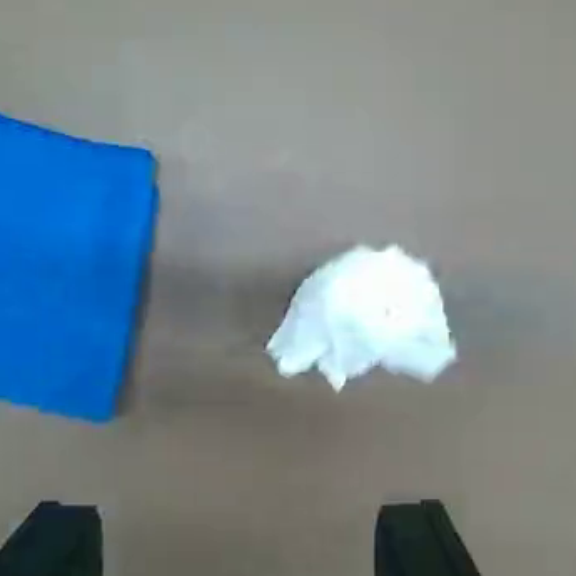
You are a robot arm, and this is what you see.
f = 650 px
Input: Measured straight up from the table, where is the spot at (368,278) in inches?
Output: 1.1 in
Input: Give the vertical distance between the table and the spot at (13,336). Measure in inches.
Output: 1.2 in
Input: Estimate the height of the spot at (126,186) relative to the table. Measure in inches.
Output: 0.9 in
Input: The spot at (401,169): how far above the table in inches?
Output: 0.0 in
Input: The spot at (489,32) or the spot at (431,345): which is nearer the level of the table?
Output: The spot at (489,32)
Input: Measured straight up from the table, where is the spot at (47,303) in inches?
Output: 1.2 in
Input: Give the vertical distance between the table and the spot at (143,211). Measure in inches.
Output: 0.9 in
